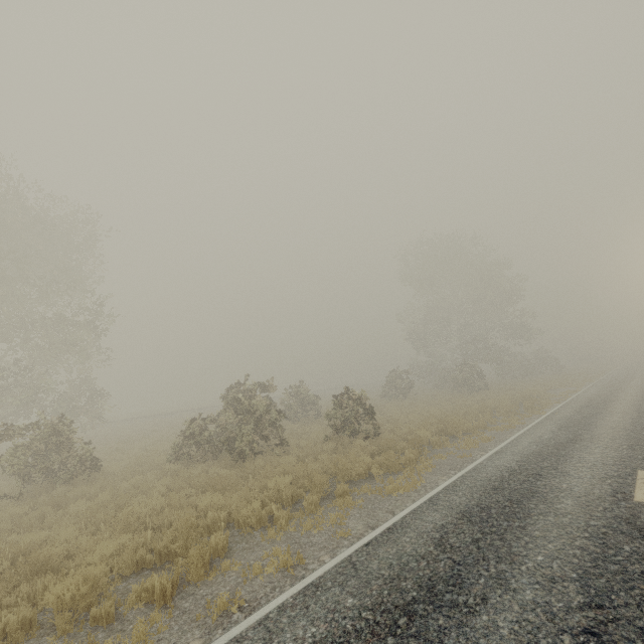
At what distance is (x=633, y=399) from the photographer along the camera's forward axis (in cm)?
1623

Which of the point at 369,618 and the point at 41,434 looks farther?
the point at 41,434

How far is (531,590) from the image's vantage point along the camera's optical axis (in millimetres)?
4059

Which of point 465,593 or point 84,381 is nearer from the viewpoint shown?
point 465,593

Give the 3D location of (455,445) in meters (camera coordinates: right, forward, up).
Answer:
(4.98, 12.02, -4.60)

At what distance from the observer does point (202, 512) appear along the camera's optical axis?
8.14 metres

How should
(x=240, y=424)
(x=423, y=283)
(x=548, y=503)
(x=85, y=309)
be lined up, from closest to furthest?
(x=548, y=503) < (x=240, y=424) < (x=85, y=309) < (x=423, y=283)

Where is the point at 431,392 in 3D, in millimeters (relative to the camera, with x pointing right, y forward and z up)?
(10988, 32406, -7140)

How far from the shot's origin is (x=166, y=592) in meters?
5.04

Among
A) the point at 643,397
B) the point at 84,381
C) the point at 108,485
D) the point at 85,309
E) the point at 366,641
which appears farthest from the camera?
the point at 84,381

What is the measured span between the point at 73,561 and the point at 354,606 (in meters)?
6.37

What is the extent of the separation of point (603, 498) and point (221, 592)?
23.6 ft

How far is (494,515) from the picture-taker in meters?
6.12

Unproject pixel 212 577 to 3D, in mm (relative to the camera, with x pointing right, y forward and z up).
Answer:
(-1895, 5590, -4428)

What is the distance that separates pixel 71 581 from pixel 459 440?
39.9 ft

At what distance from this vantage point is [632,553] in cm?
451

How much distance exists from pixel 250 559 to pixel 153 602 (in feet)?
5.30

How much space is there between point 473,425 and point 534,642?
42.1 feet

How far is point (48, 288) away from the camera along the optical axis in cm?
1869

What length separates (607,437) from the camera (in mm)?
10312

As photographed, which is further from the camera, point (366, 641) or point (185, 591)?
point (185, 591)

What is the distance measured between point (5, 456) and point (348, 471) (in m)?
11.7
